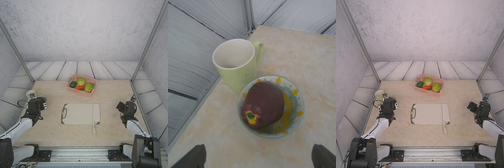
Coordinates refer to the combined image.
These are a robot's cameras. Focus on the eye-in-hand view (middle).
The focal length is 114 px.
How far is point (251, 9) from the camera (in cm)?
44.0
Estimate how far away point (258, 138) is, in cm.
21.7
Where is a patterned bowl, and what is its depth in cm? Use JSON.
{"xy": [300, 102], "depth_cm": 19.8}
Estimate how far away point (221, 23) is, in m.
0.37
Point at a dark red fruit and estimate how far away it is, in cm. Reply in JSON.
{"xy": [263, 103], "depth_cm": 17.3}
